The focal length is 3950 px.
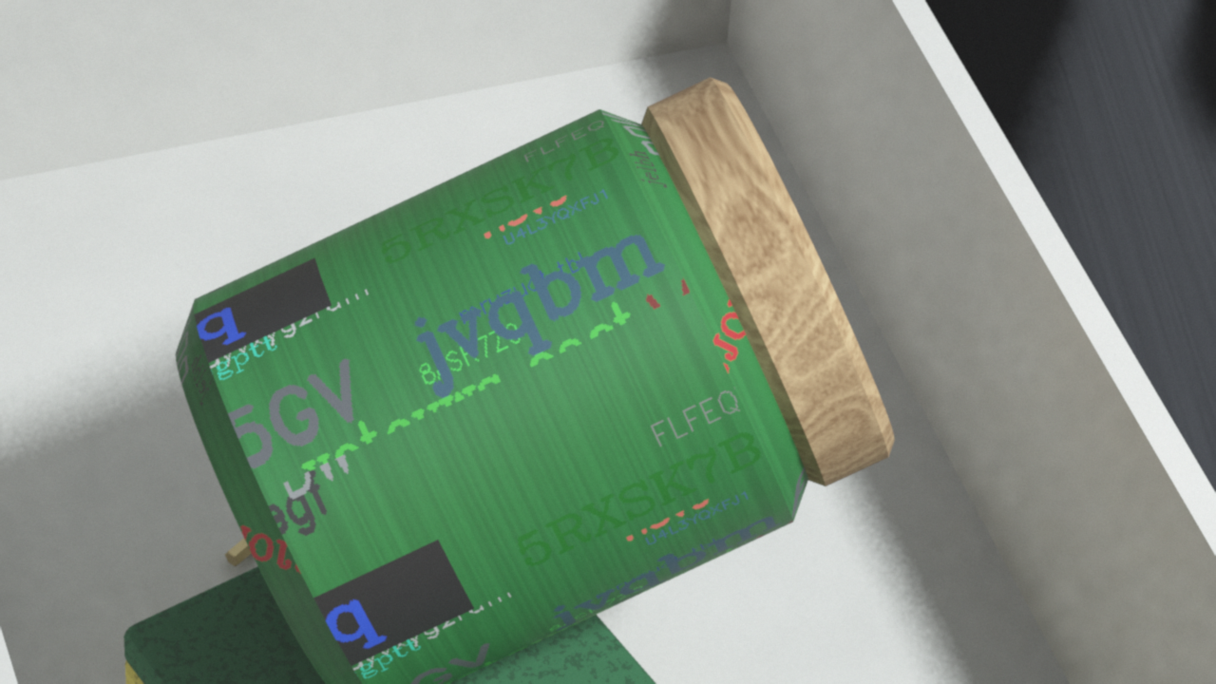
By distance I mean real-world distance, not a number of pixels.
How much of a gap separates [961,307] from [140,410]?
15.4 cm

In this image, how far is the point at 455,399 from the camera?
593 millimetres

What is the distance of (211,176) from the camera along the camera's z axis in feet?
2.569

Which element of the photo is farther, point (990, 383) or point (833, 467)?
point (990, 383)

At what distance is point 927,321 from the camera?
73.8 cm

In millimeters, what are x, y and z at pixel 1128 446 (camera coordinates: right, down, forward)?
(87, 17, 658)

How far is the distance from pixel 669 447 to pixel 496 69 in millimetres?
220

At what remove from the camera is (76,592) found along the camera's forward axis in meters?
0.707

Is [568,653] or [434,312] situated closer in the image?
[434,312]

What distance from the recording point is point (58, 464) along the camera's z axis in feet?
2.388

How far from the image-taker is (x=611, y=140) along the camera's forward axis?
609mm

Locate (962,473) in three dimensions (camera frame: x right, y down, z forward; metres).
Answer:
(0.066, 0.025, 0.736)

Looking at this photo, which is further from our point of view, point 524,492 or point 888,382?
point 888,382

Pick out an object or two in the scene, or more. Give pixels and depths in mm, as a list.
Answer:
- jar (529, 391): 593 mm

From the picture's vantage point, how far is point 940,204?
2.359ft

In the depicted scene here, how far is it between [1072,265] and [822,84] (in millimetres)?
106

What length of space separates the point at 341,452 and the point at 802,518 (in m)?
0.156

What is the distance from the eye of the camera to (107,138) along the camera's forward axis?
780 mm
